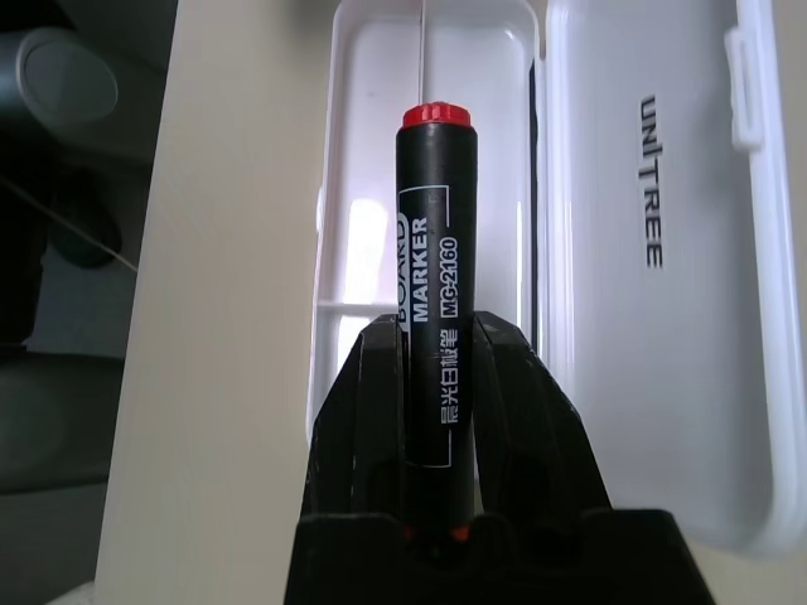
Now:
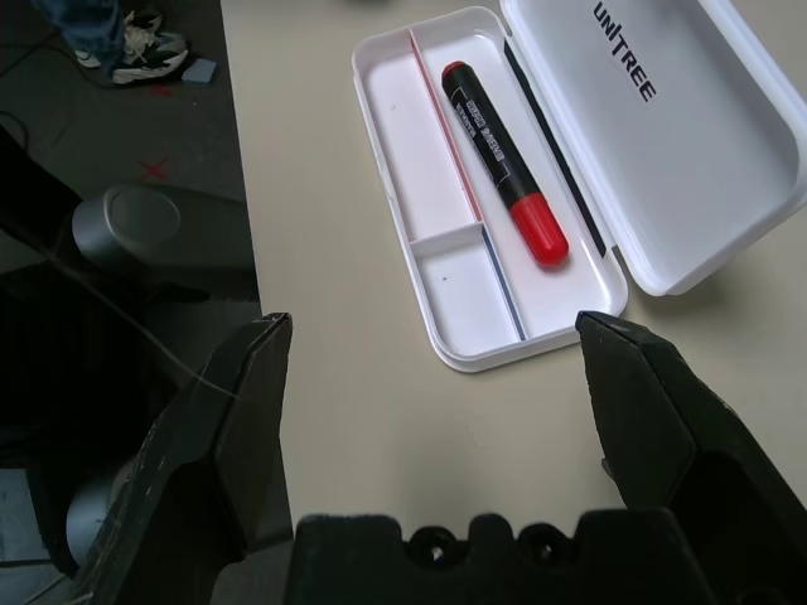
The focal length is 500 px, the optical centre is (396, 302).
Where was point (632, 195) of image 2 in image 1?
[587, 352]
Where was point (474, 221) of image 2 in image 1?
hidden
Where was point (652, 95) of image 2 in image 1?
[658, 264]
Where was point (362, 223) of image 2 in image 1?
[280, 244]
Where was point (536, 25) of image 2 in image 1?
[577, 62]
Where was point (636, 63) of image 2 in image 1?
[657, 210]
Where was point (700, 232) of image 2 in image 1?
[630, 462]
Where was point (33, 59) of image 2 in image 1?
out of view
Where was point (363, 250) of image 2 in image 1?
[270, 279]
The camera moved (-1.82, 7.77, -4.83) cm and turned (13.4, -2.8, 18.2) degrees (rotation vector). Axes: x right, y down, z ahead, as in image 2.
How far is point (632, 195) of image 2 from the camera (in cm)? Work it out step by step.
Match in image 1: (587, 352)
Lens distortion: small
Corrected for the turn = (587, 352) rotated by (-13.4, 2.8, -18.2) degrees = (649, 404)
Parallax in y = 404 − 195 = 209 px
Pixels from centre = 404 − 302 = 102 px
Depth = (focal length × move down − pixels from centre × move ahead) ÷ parallax = (500 × 7.77 − 102 × (-4.83)) ÷ 209 = (3885 − (-492.66)) ÷ 209 = 4377.66 ÷ 209 = 20.9 cm
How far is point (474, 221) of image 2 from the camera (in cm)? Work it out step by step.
Match in image 1: hidden, so can't triangulate
Depth ≈ 24.1 cm
